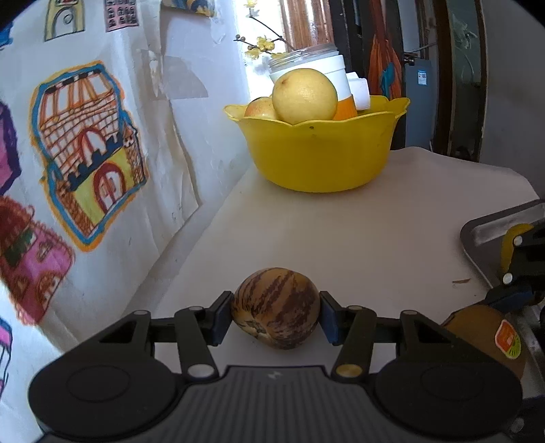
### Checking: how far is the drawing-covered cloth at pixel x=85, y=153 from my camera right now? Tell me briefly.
Roughly 10.9 centimeters.

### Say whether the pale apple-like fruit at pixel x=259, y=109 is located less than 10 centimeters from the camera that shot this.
no

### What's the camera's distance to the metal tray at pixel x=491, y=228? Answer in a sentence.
The depth is 18.4 centimeters.

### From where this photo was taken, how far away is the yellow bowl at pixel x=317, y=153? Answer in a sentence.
Its depth is about 22.1 centimeters.

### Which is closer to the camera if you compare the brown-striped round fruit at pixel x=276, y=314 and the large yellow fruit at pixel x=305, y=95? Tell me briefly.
Looks like the brown-striped round fruit.

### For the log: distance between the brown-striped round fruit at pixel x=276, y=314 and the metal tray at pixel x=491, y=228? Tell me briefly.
About 22.9 centimeters, straight-line.

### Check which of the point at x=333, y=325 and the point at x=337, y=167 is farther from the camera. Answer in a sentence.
That's the point at x=337, y=167.

